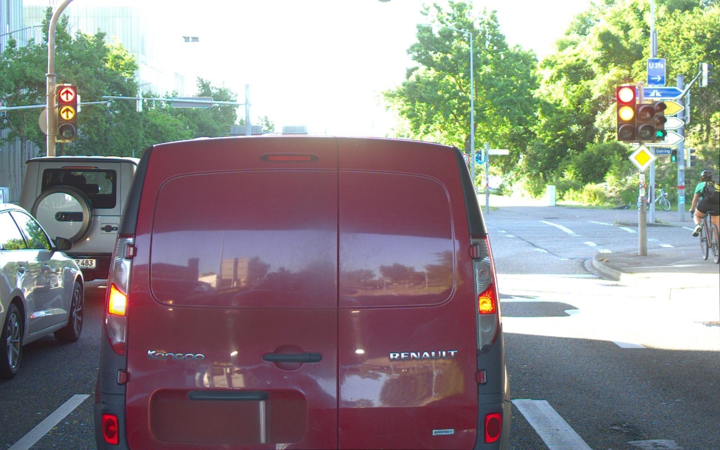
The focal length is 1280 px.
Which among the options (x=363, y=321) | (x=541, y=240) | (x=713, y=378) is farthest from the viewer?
(x=541, y=240)

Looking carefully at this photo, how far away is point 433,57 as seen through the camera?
241 feet

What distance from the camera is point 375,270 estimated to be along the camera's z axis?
16.7 ft

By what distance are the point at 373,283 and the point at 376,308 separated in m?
0.11

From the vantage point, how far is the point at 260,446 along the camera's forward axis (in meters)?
5.05

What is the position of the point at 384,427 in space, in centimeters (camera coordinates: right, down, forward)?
(10, 81, 507)

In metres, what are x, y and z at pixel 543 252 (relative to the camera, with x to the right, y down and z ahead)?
(4.36, 0.74, 30.05)

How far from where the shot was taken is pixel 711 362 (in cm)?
1170

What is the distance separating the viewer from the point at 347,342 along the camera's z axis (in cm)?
507

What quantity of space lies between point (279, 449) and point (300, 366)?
33 centimetres

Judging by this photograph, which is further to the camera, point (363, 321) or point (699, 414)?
point (699, 414)

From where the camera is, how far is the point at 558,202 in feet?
235

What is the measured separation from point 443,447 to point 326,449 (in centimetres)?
46

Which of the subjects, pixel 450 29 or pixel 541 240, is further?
pixel 450 29

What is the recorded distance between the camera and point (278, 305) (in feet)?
16.6

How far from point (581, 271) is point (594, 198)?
49.6 metres

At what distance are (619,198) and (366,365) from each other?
66540 mm

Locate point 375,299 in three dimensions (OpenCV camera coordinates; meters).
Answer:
(0.07, 0.31, 5.10)

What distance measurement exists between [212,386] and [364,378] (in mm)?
601

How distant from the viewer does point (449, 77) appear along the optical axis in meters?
72.9

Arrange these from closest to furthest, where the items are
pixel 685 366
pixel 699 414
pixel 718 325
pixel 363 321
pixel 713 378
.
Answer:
pixel 363 321 → pixel 699 414 → pixel 713 378 → pixel 685 366 → pixel 718 325

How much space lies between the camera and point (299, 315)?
5.06m

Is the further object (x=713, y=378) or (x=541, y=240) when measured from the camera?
(x=541, y=240)
